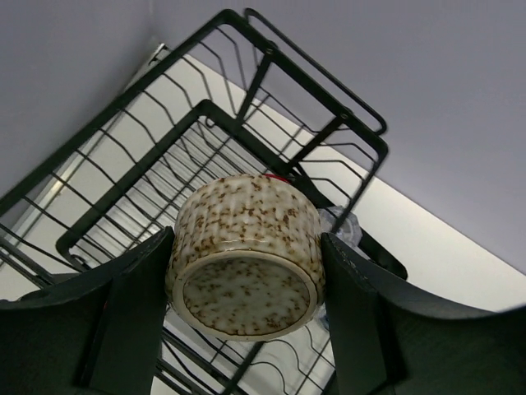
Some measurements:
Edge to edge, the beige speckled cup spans 6 centimeters.
